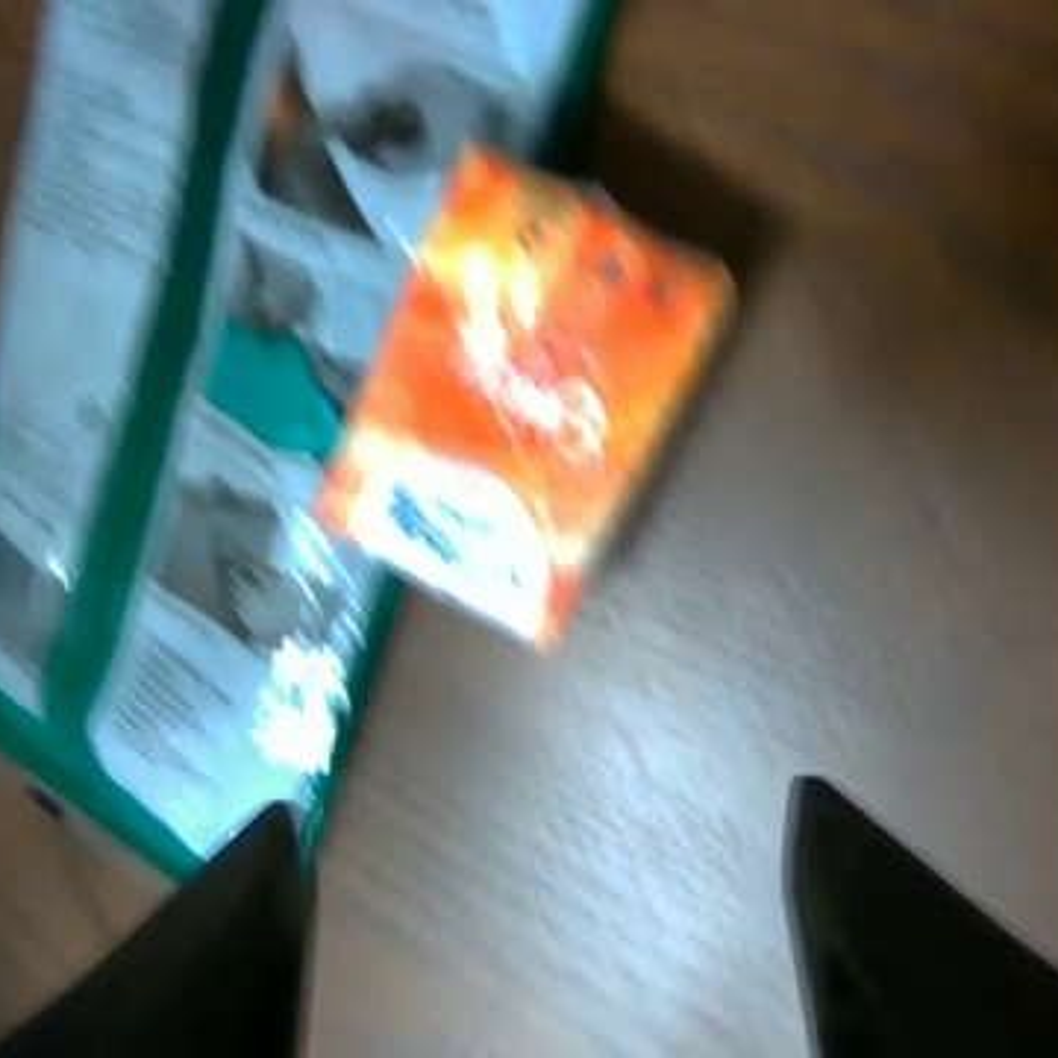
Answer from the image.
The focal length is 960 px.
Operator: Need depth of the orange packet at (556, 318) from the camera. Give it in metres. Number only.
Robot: 0.161
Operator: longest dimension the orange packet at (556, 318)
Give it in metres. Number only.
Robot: 0.074
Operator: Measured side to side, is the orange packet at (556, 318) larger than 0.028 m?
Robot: Yes
